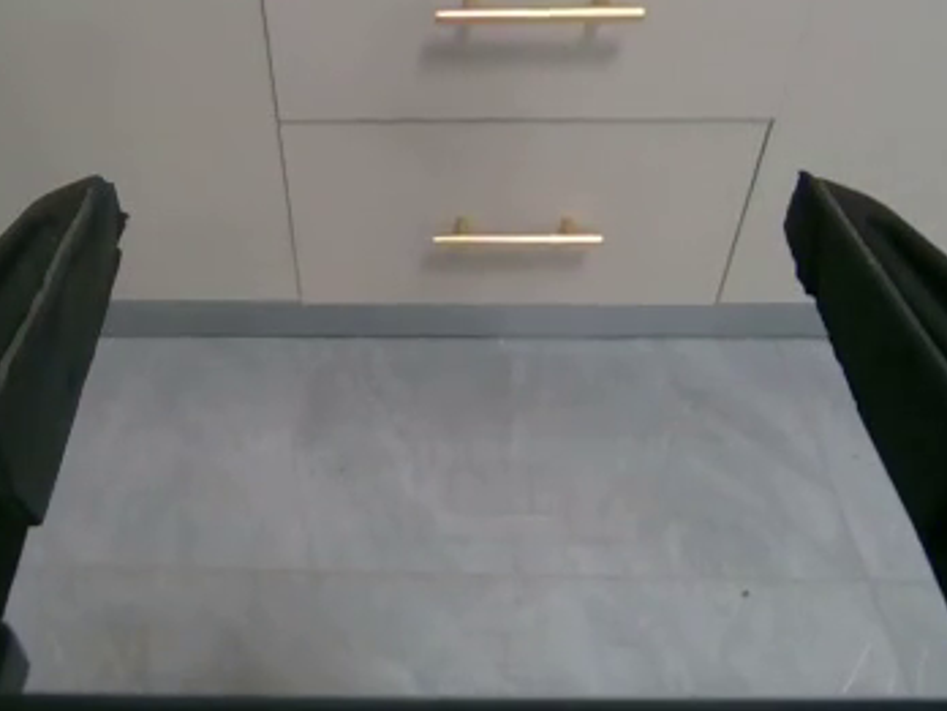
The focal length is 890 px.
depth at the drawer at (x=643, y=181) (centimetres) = 73.2
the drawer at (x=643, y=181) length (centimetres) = 38.0
